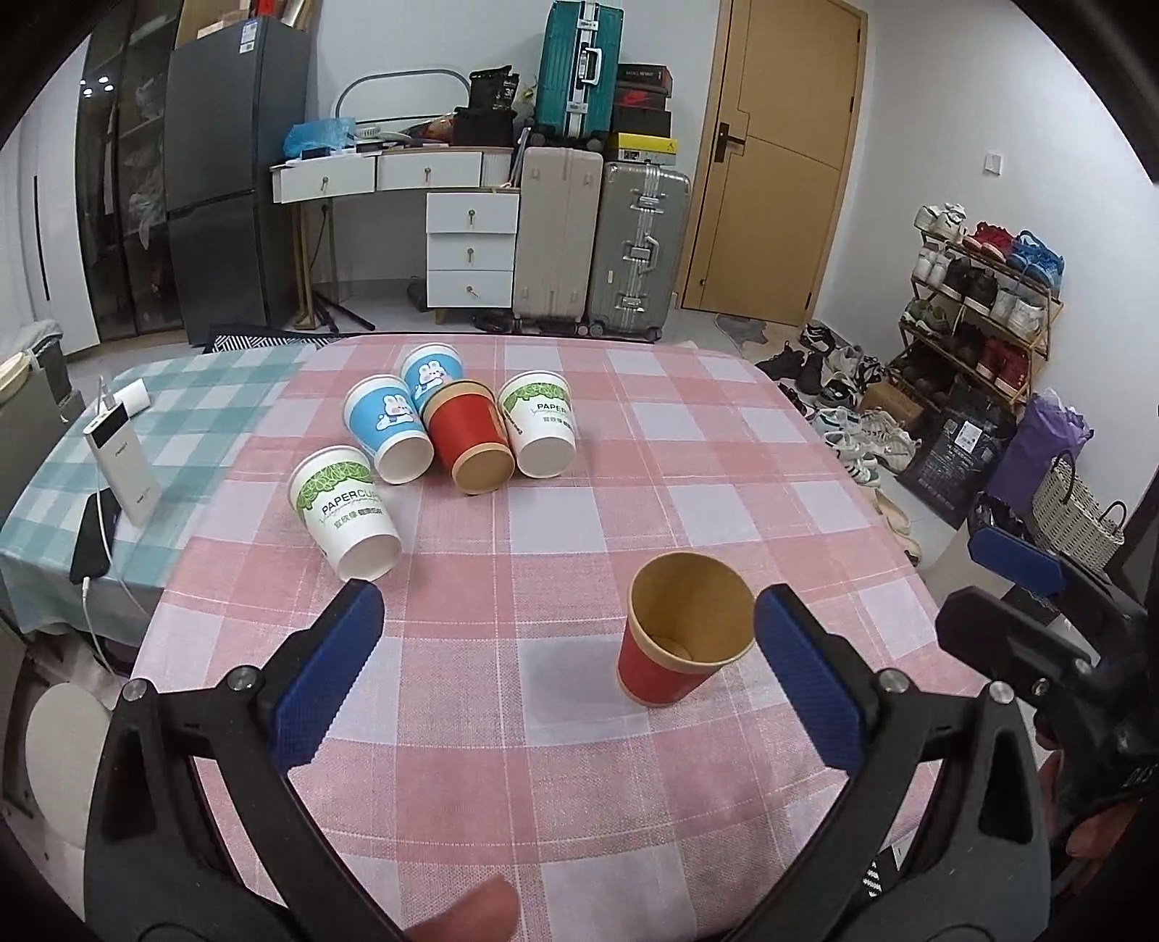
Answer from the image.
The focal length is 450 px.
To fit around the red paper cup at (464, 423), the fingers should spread 7 cm.
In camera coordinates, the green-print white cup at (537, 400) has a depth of 44 cm.
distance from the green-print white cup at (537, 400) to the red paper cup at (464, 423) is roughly 8 cm
